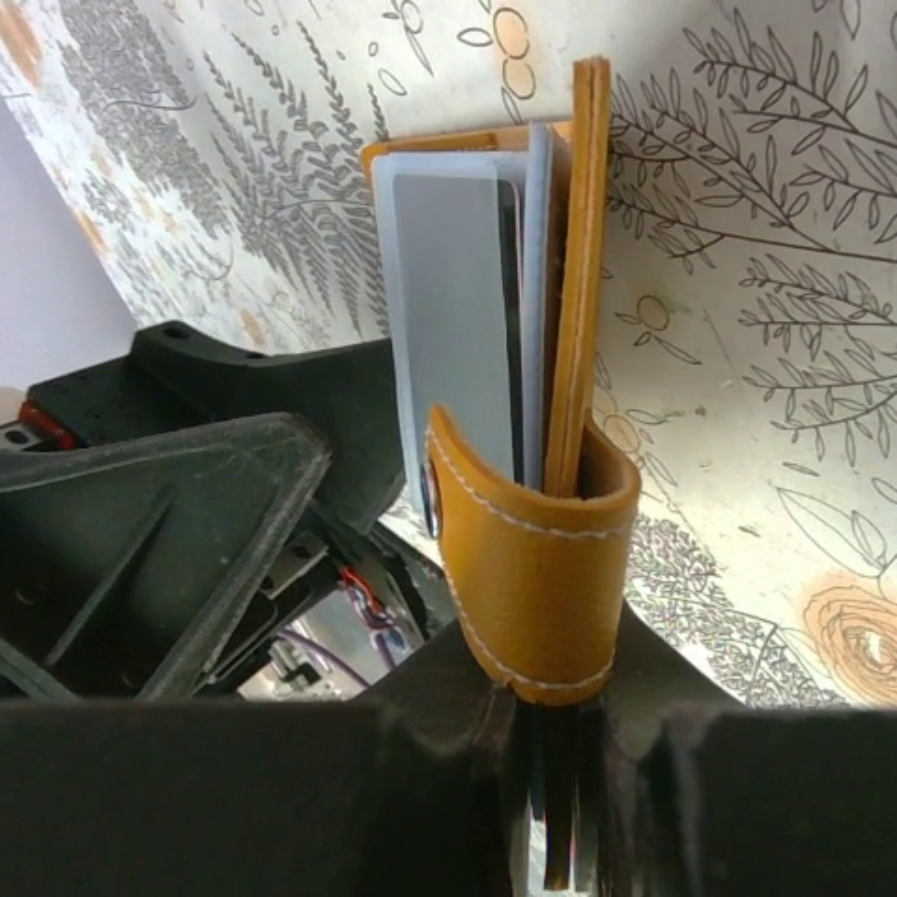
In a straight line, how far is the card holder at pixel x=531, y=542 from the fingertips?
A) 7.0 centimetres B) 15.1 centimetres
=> A) 7.0 centimetres
